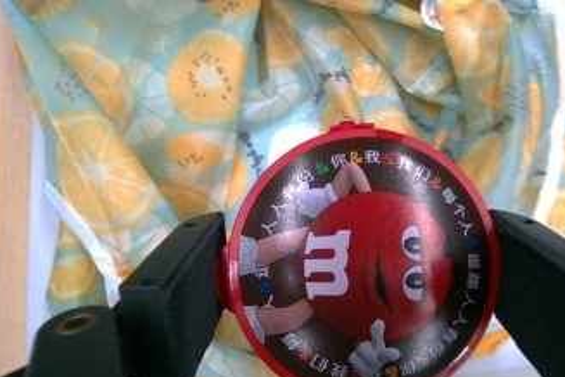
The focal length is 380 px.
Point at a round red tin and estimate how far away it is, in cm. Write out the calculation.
Position in the image: (358, 267)
Opposite edges: (242, 206), (485, 328)
Size in pixels = √((485 − 242)² + (328 − 206)²) = 272 px
Physical size ≈ 6.3 cm
Depth = focal length × physical size / size in pixels = 380 × 6.3 / 272 = 8.8 cm
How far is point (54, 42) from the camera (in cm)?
16.9
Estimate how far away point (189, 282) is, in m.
0.07
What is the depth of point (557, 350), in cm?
7.2
